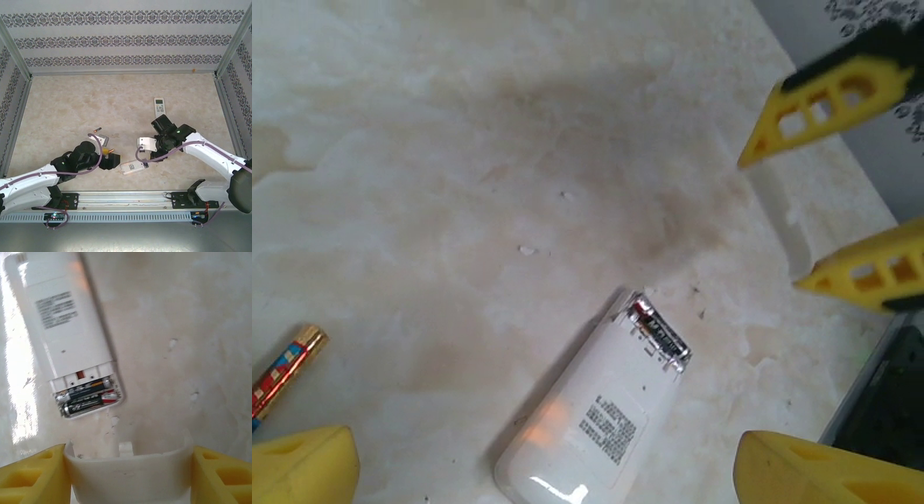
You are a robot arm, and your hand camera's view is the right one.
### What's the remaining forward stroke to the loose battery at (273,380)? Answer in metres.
Approximately 0.054m

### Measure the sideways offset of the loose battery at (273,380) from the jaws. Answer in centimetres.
Left by 9.2cm

